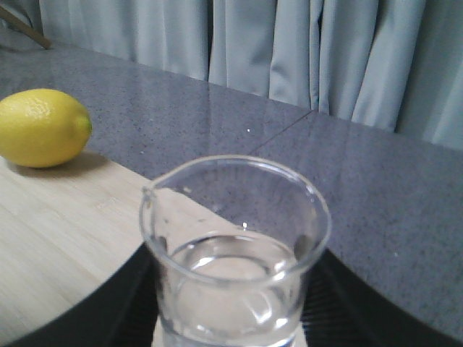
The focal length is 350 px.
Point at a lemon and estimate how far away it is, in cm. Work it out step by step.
Position in the image: (45, 126)
Endpoints: (45, 89), (45, 166)
Apparent size = 166 - 89 = 77 px
Actual size ≈ 6.3 cm
Depth = focal length × actual size / apparent size = 350 × 6.3 / 77 = 28.6 cm
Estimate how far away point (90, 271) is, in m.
0.216
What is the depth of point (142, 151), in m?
0.394
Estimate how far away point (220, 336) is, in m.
0.084
